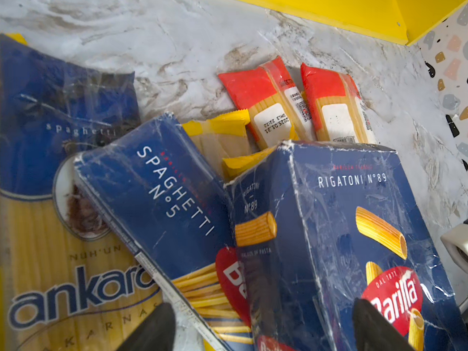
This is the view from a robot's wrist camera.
[INFO] pre-approach gripper alignment for the narrow spaghetti box at 151,185: Left 3 inches, then up 1 inch.
[INFO] sensor-to-narrow spaghetti box at 151,185 distance: 6 inches.
